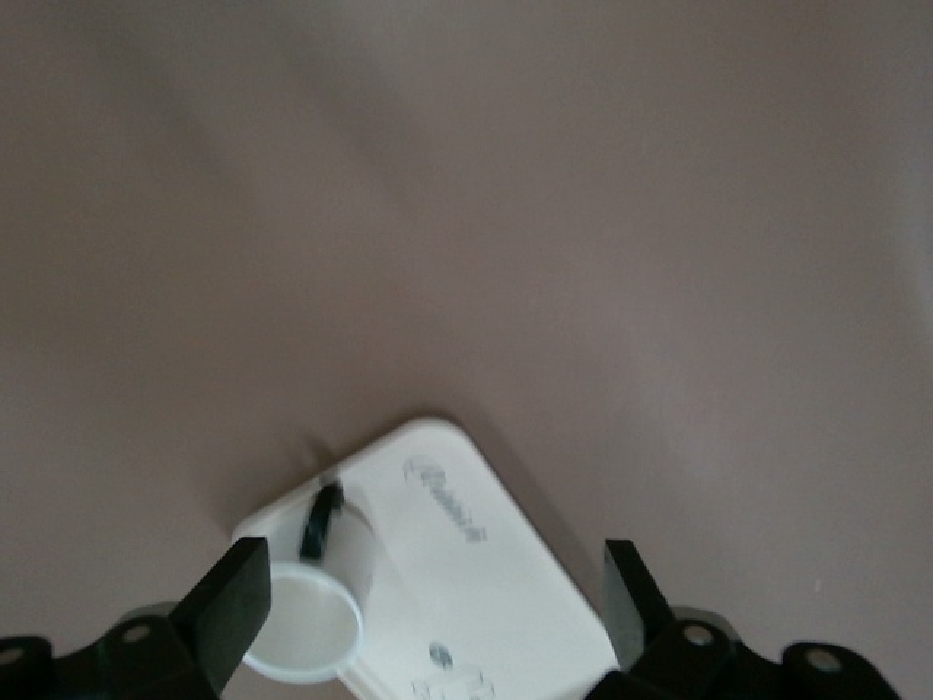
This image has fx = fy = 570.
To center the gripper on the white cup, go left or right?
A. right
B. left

B. left

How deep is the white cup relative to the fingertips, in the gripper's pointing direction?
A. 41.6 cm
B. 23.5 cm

B. 23.5 cm

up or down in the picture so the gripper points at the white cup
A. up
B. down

B. down

